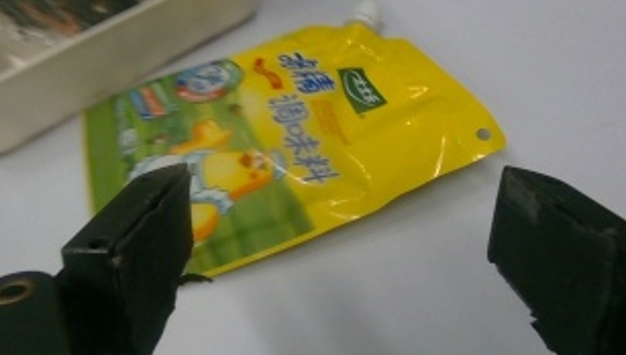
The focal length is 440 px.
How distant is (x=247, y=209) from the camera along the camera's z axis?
20.5 centimetres

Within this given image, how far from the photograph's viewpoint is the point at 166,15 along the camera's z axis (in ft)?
0.867

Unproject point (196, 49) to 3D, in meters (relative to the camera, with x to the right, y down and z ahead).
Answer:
(-0.080, -0.088, 0.303)

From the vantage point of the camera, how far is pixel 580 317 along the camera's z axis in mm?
75

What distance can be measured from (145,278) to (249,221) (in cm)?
12.9

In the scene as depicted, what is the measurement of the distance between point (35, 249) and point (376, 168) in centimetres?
17.9

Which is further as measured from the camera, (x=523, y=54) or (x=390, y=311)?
(x=523, y=54)

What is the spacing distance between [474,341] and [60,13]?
291 mm

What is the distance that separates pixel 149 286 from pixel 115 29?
0.717ft

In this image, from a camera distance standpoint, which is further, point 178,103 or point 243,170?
point 178,103

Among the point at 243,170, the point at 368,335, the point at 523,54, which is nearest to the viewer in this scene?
the point at 368,335

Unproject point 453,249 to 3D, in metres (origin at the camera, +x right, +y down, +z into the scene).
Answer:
(0.064, 0.033, 0.205)

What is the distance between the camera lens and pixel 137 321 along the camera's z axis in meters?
0.070

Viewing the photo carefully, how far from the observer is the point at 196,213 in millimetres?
205

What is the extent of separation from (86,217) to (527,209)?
218 millimetres

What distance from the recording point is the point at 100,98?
0.276 m

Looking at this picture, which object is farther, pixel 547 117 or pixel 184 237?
pixel 547 117

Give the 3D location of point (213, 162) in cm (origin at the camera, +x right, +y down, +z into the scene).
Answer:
(-5.0, -0.8, 21.8)

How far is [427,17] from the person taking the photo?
1.001ft

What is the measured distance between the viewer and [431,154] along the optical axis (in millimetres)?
214

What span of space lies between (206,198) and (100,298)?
0.470 ft

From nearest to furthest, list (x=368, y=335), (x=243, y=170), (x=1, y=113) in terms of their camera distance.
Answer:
(x=368, y=335) → (x=243, y=170) → (x=1, y=113)

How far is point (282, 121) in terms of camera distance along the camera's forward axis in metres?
0.232
